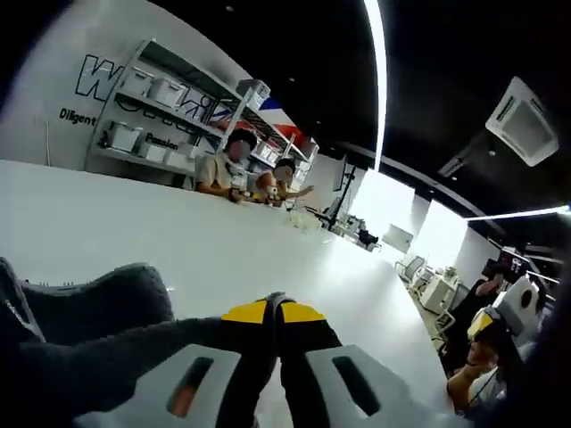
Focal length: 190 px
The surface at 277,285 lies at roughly 13.4 inches from the camera.
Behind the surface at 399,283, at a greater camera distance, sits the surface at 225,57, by 39.2 inches.
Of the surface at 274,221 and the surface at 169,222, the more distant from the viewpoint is the surface at 274,221.
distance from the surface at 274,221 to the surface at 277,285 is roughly 21.1 inches
